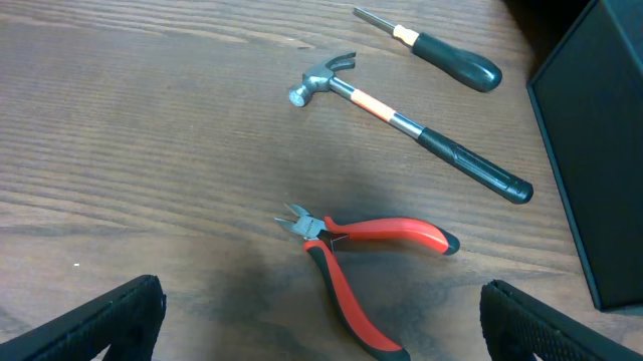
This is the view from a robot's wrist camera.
Which vertical edge of the frame is not the closest one to the screwdriver at pixel (472, 69), right or left?
Left
Does a leftward nudge carry the screwdriver at pixel (472, 69) away from the centre or toward the centre of the image?
Toward the centre
